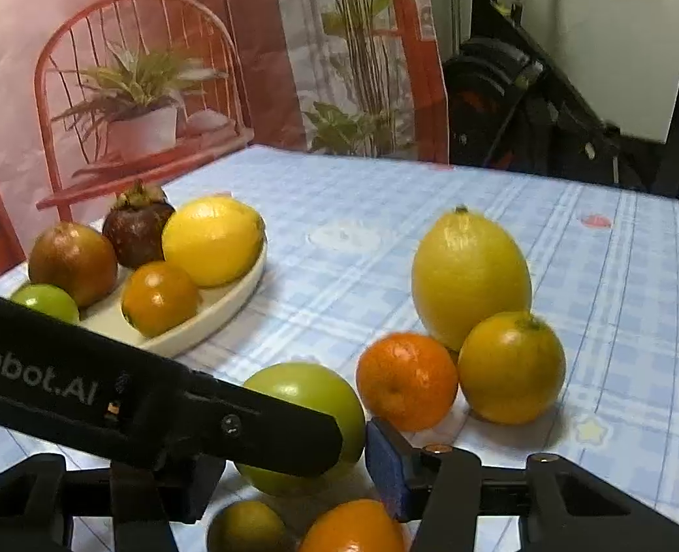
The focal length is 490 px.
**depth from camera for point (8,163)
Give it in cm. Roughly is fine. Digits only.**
75

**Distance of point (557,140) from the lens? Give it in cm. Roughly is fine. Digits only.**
104

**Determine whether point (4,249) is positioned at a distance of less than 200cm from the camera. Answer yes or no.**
Yes

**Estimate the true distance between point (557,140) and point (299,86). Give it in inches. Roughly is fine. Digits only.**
24

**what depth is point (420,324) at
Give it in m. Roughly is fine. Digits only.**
0.25

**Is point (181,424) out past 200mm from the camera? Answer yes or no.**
No

